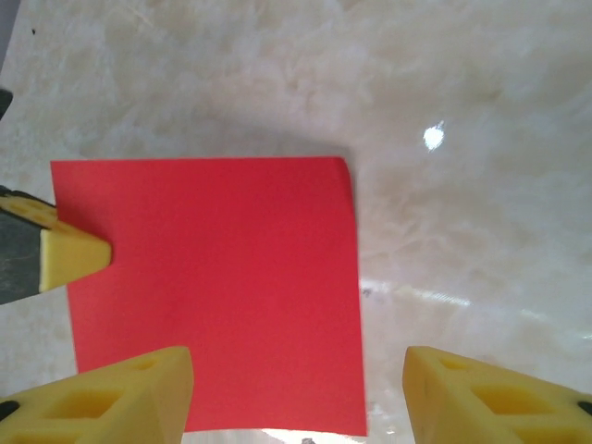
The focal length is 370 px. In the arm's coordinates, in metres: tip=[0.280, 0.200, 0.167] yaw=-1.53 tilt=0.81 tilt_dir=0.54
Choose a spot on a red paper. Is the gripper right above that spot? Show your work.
Red paper: at (235, 265)
Where the gripper would land: (408, 333)
Error right in the image ~ -0.099 m
Error up in the image ~ 0.043 m
Image right, in the arm's axes = (cos(yaw), sin(yaw)) = (cos(-1.53), sin(-1.53)) = (0.041, -0.999)
Image up, in the arm's axes = (-sin(yaw), cos(yaw)) = (0.999, 0.041)
Move = error right * image right + error up * image up = -0.099 * (0.041, -0.999) + 0.043 * (0.999, 0.041) = (0.039, 0.101) m
Target = tip + move = (0.280, 0.200) + (0.039, 0.101) = (0.319, 0.301) m
Length of the move = sqrt(0.039**2 + 0.101**2) = 0.108 m
Lined up (within 0.02 m)? 0.108 >= 0.02, so no
